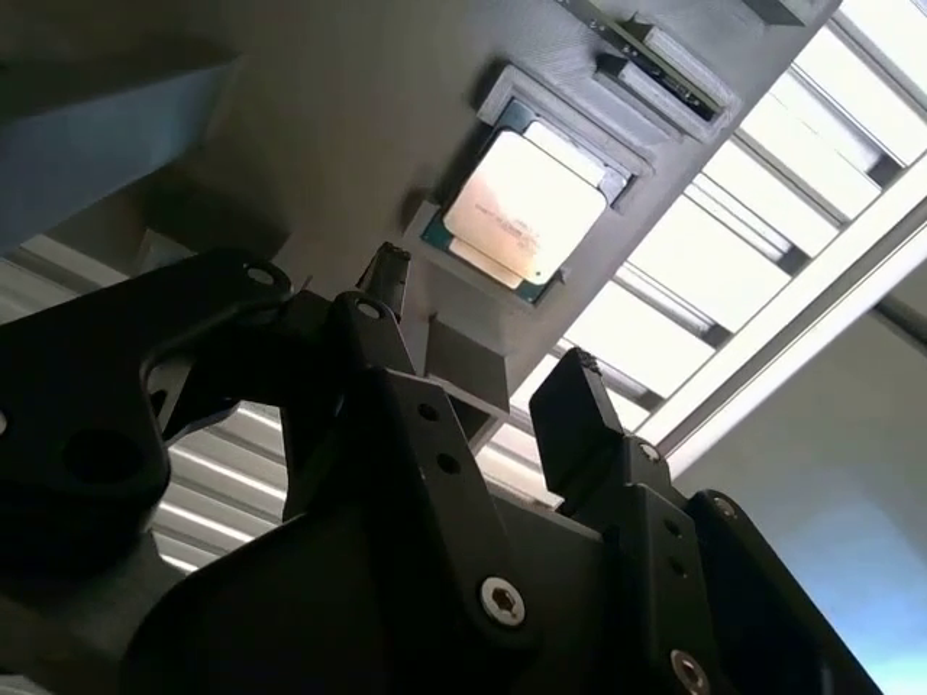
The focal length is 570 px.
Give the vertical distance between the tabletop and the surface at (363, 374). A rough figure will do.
Its height is 0.12 meters.
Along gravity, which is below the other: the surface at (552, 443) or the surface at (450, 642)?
It's the surface at (552, 443).
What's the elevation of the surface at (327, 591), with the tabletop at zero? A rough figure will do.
Its height is 0.15 meters.
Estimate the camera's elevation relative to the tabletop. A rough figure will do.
It's 0.19 meters up.
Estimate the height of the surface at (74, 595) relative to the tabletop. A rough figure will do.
Its height is 0.16 meters.
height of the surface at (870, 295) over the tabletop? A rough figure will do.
Its height is 0.00 meters.
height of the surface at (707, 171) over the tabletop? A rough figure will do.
It's 0.00 meters up.
